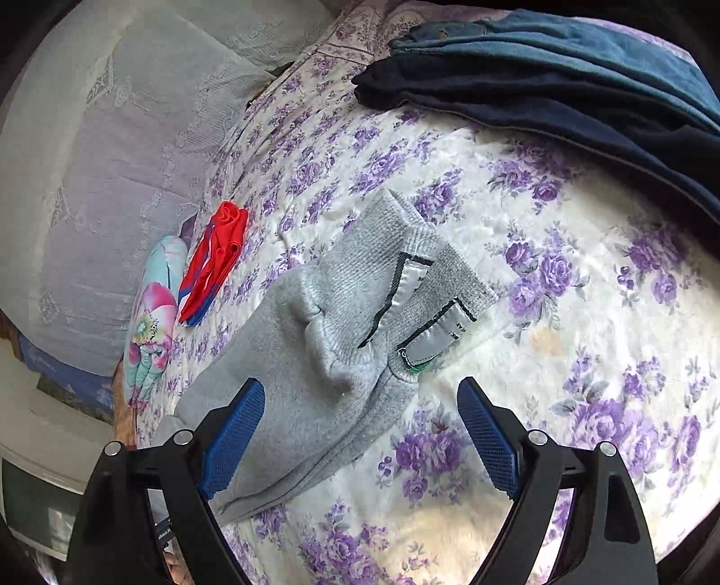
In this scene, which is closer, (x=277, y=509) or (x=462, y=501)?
(x=462, y=501)

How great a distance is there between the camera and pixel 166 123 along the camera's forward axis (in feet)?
1.58

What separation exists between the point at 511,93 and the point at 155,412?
0.87 m

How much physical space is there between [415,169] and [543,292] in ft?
0.51

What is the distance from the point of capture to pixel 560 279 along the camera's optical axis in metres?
0.11

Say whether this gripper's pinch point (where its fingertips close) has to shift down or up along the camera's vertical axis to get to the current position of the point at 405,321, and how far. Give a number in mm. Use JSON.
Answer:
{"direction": "up", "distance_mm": 29}

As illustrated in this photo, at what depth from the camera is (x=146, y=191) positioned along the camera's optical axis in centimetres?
61.1

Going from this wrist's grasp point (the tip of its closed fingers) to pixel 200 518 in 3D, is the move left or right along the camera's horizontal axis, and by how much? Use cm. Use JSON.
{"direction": "left", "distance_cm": 3.7}

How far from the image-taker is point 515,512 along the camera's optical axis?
1.66 inches

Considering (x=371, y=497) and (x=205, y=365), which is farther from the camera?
(x=205, y=365)

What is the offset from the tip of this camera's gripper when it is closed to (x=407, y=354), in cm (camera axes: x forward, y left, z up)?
(1.3, -2.2, 1.2)

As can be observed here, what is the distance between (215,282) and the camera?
0.45m

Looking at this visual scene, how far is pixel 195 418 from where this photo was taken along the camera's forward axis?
0.914 feet

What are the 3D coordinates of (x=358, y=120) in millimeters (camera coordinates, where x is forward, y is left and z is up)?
(341, 4, 274)

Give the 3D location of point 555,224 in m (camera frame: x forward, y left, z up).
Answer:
(0.120, -0.106, 0.045)

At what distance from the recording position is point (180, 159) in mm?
588

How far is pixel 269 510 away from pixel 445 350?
0.20 m

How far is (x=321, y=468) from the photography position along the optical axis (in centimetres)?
16.2

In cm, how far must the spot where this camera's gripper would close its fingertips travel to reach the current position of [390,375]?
2.6

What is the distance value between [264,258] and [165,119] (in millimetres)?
606

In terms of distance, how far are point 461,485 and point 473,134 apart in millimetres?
246

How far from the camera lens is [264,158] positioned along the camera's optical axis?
53.6 cm

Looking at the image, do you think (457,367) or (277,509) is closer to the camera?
(457,367)

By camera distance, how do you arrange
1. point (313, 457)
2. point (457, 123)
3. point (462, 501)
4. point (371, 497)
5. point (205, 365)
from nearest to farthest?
point (462, 501) → point (371, 497) → point (313, 457) → point (457, 123) → point (205, 365)

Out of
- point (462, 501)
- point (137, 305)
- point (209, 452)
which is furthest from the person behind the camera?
point (137, 305)

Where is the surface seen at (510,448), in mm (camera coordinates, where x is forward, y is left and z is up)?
(64, -43, -41)

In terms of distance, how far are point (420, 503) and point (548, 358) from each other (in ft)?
0.32
